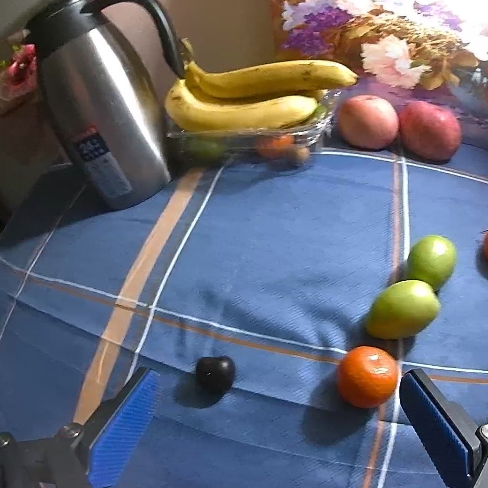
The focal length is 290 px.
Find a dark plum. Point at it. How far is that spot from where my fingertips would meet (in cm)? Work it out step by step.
Where the fingertips would meet: pixel (276, 359), depth ≈ 13.1 cm
Dark plum: pixel (215, 373), depth ≈ 17.6 cm
Ahead = object depth - fingertip depth = 17.6 - 13.1 = 4.5 cm
Right of the fingertips ≈ -3.9 cm
Down from the fingertips ≈ 2.2 cm
Straight-line distance = √(ahead² + right² + down²) = √(4.5² + (-3.9)² + 2.2²) = 6.3 cm
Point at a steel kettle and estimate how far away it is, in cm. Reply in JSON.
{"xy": [100, 109], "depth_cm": 20.1}
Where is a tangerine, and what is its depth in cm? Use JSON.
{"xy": [367, 375], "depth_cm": 15.4}
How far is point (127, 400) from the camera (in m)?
0.082
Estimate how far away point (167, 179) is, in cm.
30.5
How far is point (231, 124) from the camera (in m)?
0.255
